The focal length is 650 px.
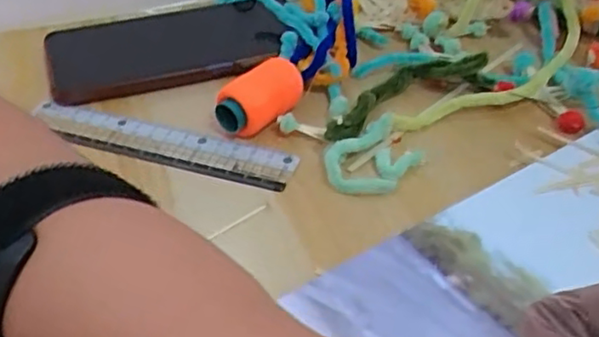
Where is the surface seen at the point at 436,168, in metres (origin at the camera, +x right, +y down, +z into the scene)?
(0.072, 0.000, 0.345)

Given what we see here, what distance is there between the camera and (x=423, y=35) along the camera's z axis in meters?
0.425

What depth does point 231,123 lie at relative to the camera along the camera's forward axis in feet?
1.151

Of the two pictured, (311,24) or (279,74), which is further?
(311,24)

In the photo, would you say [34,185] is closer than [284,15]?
Yes

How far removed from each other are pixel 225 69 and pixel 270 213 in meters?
0.119

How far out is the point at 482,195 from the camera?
1.045 ft

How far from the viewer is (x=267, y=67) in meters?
0.372

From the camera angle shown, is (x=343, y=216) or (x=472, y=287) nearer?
(x=472, y=287)

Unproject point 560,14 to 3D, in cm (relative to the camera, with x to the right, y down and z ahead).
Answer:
(17.3, -10.3, 43.6)

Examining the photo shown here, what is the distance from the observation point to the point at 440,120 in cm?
37.4

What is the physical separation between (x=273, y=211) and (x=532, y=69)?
0.192m

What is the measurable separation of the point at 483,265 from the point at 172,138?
0.180m

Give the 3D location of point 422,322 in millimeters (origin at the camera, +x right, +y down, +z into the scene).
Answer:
(50, 63, 267)

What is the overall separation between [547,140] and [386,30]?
139 millimetres

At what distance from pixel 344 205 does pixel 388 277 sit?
0.185 feet

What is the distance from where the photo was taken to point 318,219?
31.7cm

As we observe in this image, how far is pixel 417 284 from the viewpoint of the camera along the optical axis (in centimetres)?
27.7

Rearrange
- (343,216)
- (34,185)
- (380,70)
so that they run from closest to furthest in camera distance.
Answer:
(34,185), (343,216), (380,70)

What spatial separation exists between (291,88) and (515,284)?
0.525ft

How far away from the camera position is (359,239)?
31.2 centimetres

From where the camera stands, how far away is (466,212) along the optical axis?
0.310 meters

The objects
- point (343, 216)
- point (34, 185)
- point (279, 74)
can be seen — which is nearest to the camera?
point (34, 185)
